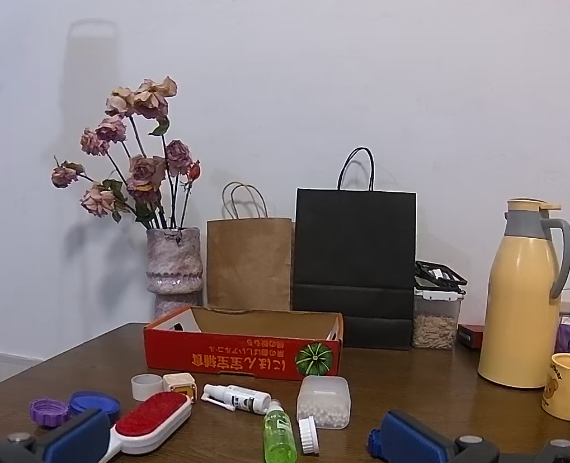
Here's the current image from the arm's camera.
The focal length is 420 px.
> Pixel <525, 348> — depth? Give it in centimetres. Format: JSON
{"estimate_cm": 57.5}
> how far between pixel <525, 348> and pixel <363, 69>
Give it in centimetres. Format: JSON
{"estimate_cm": 70.9}
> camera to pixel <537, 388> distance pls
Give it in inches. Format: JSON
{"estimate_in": 22.4}
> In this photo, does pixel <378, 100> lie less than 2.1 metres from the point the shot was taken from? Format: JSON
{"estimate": true}
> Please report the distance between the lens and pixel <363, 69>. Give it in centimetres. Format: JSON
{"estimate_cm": 95.1}
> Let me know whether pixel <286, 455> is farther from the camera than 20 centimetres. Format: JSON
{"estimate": true}
